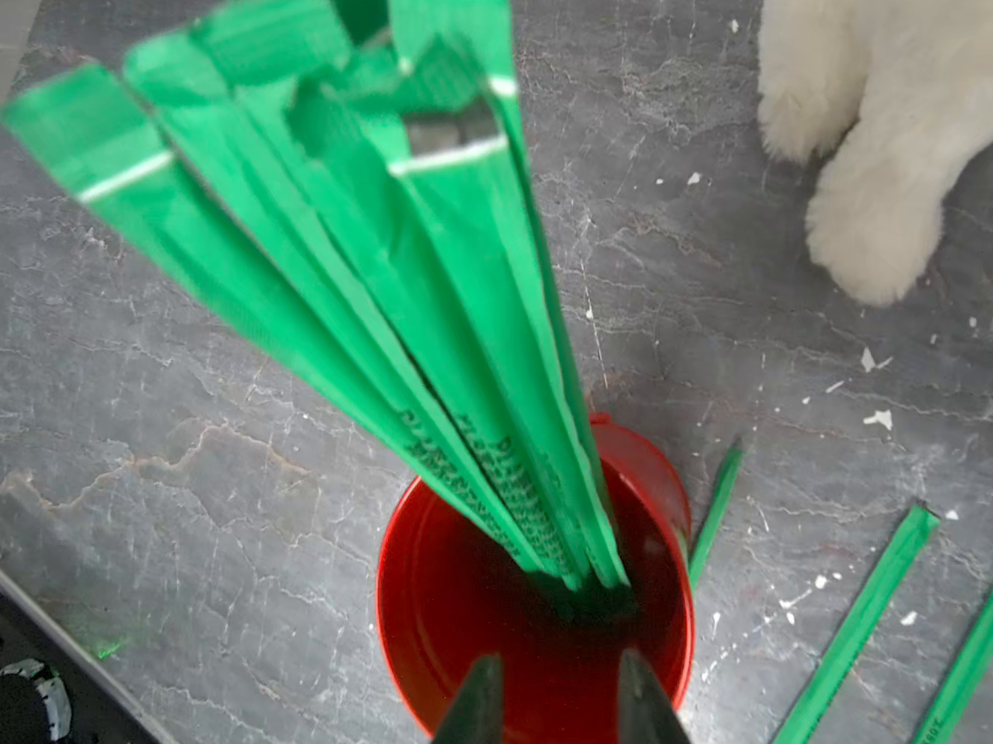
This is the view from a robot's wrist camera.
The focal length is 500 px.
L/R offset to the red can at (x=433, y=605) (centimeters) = 4.6 to the left
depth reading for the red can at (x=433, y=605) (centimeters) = 17.1
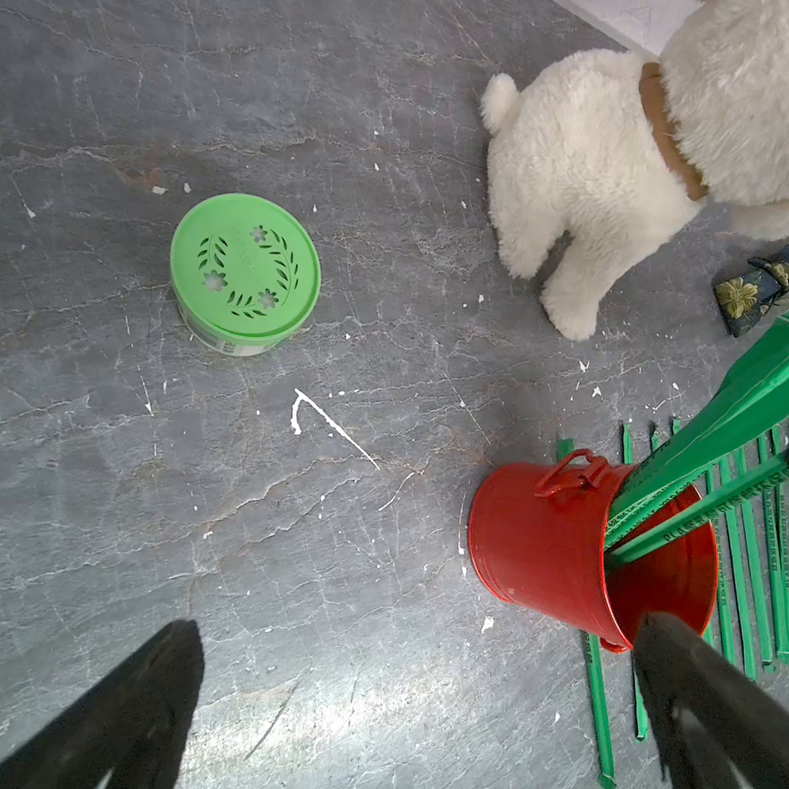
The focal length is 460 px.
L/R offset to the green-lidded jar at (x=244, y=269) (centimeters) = 8.3 to the left
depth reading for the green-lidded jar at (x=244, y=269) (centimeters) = 21.6
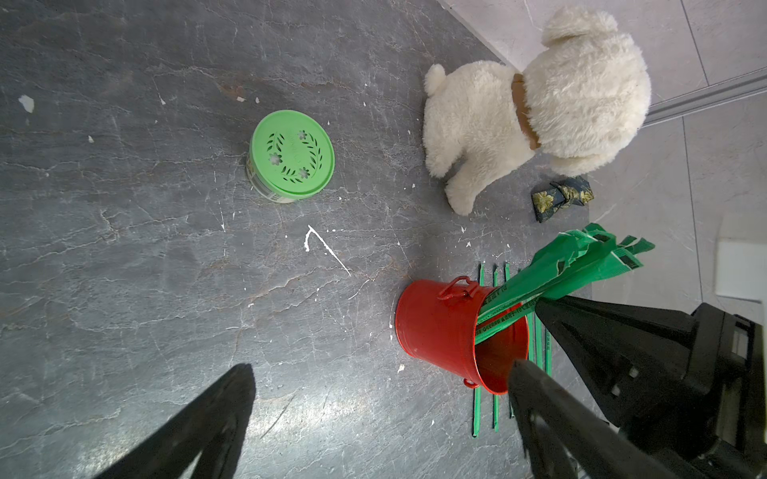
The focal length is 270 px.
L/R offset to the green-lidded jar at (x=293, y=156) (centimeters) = 7.3 to the left
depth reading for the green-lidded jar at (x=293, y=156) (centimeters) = 21.8
